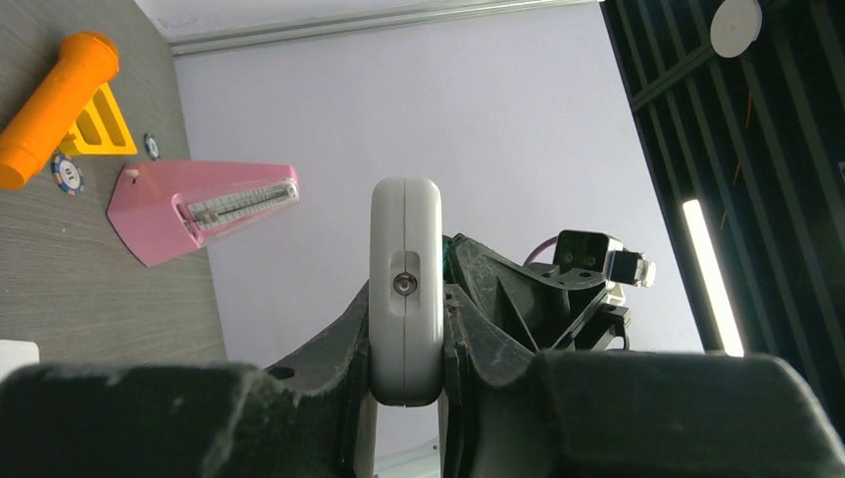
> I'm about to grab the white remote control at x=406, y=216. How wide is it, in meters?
It measures about 0.017 m.
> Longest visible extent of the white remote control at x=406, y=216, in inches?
My estimate is 2.0 in.
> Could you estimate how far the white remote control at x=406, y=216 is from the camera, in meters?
0.099 m from the camera.
